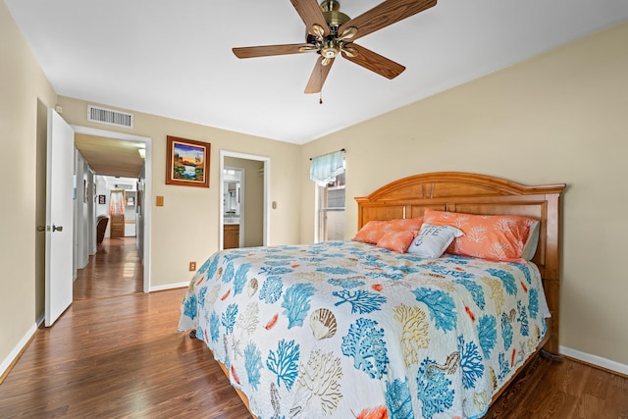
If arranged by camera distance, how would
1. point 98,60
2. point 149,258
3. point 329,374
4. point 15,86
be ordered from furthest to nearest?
point 149,258 → point 98,60 → point 15,86 → point 329,374

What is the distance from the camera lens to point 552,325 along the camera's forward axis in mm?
2041

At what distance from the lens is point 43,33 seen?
2.03 m

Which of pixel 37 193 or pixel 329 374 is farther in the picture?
pixel 37 193

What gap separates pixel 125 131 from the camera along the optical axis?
135 inches

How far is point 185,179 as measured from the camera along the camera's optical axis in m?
3.84

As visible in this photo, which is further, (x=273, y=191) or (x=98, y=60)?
(x=273, y=191)

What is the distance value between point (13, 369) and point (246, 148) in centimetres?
347

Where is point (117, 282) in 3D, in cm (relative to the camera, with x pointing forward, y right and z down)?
(396, -292, 108)

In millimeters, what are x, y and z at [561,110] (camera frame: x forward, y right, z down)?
(2074, 1924, -770)

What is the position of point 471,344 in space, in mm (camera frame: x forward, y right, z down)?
(1154, 681, 585)

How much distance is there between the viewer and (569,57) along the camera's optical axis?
6.73 ft

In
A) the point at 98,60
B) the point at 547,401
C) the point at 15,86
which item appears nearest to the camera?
the point at 547,401

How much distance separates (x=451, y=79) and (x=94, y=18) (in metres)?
3.00

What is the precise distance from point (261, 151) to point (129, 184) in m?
9.80

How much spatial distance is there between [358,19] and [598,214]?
213 cm

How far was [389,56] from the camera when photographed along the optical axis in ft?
7.52

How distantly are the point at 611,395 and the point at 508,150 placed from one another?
1.80 metres

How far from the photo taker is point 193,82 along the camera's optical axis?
2.76m

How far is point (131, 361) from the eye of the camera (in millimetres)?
1872

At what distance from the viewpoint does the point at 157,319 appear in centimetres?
263

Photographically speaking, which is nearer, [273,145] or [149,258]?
[149,258]

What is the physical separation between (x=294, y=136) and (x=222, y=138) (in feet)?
3.94
